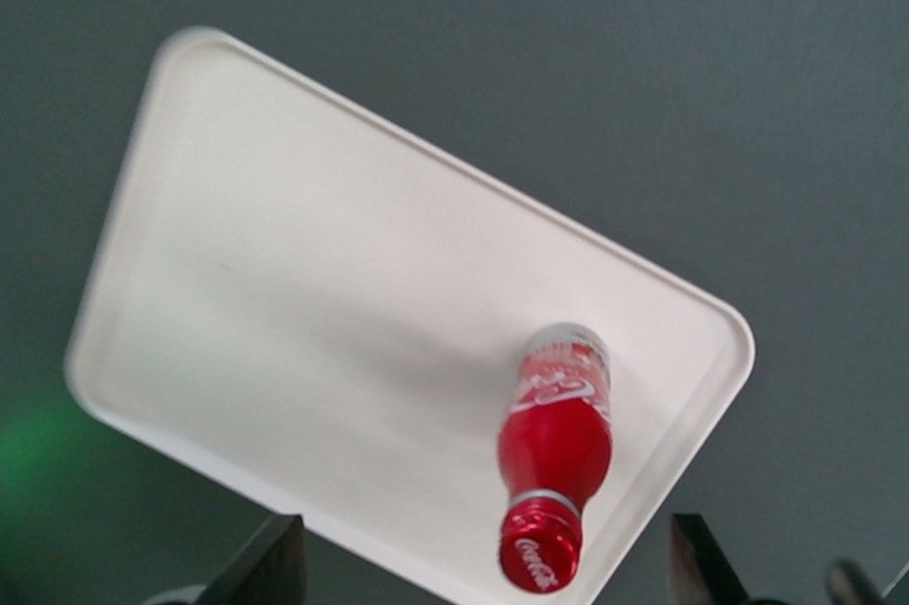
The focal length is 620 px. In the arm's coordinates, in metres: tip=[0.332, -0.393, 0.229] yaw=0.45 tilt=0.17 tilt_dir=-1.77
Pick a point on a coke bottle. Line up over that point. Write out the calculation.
Coke bottle: at (556, 432)
Where the gripper would land: (541, 309)
Gap right in the picture ≈ 0.015 m
Gap up in the picture ≈ -0.016 m
Picture right, in the arm's axes = (cos(yaw), sin(yaw)) = (cos(0.45), sin(0.45)) = (0.900, 0.435)
Picture up, in the arm's axes = (-sin(yaw), cos(yaw)) = (-0.435, 0.900)
Move = gap right × picture right + gap up × picture up = 0.015 × (0.900, 0.435) + (-0.016) × (-0.435, 0.900) = (0.020, -0.008) m
Target = tip + move = (0.332, -0.393) + (0.020, -0.008) = (0.352, -0.401) m
Length of the move = √(0.020² + (-0.008)²) = 0.022 m
Lined up already (within 0.02 m)? 0.022 ≥ 0.02, so no
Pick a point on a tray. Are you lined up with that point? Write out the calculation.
Tray: at (317, 295)
Where the gripper would land: (541, 309)
Gap right in the picture ≈ -0.135 m
Gap up in the picture ≈ 0.008 m
Picture right, in the arm's axes = (cos(yaw), sin(yaw)) = (cos(0.45), sin(0.45)) = (0.900, 0.435)
Picture up, in the arm's axes = (-sin(yaw), cos(yaw)) = (-0.435, 0.900)
Move = gap right × picture right + gap up × picture up = -0.135 × (0.900, 0.435) + 0.008 × (-0.435, 0.900) = (-0.125, -0.052) m
Target = tip + move = (0.332, -0.393) + (-0.125, -0.052) = (0.207, -0.445) m
Length of the move = √((-0.125)² + (-0.052)²) = 0.135 m
Lined up (within 0.02 m)? 0.135 ≥ 0.02, so no
